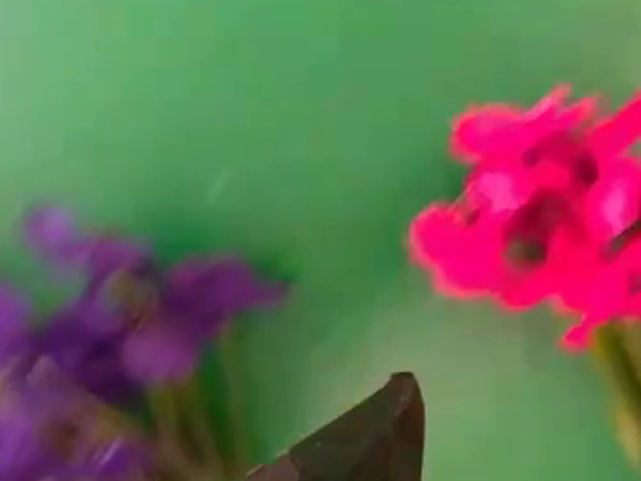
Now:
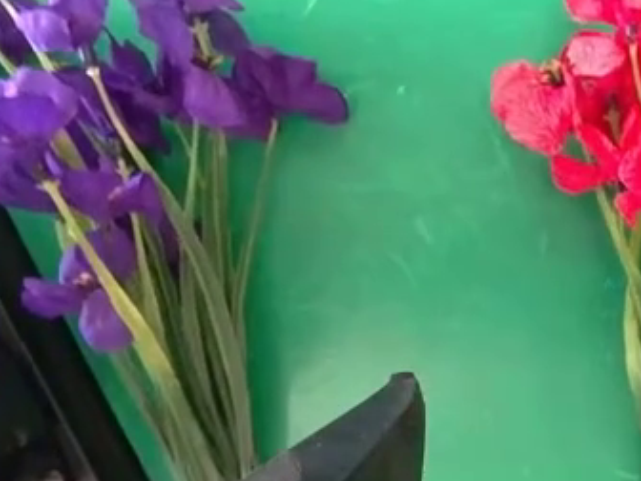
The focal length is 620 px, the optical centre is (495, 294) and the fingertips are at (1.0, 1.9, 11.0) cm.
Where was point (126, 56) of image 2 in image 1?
[64, 325]
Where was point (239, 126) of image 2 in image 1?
[186, 362]
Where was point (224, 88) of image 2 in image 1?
[159, 335]
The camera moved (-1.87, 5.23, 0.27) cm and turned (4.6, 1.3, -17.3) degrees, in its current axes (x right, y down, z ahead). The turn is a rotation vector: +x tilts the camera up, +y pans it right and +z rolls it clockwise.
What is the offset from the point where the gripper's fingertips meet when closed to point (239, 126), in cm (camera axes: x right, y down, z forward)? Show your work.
Same point in image 1: (186, 362)
Lens distortion: small
Without the rotation = (186, 362) rotated by (-4.6, -1.3, 17.3) degrees = (153, 314)
Shift in y = 314 - 126 = 188 px
Pixels from centre = 314 - 294 = 20 px
Depth = (focal length * move down - pixels from centre * move ahead) / shift = (620 * 5.23 - 20 * 0.27) / 188 = (3242.6 - 5.4) / 188 = 3237.2 / 188 = 17.2 cm
Right of the camera = (x - centre x) * depth / focal length = (239 - 495) * 17.2 / 620 = -7.1 cm
Down from the camera = (y - centre y) * depth / focal length = (126 - 294) * 17.2 / 620 = -4.7 cm
From the fingertips = (right, down, depth) - fingertips = (-7.1, -4.7, 17.2) - (1.0, 1.9, 11.0) = (-8.1, -6.6, 6.2) cm
Between the fingers? no
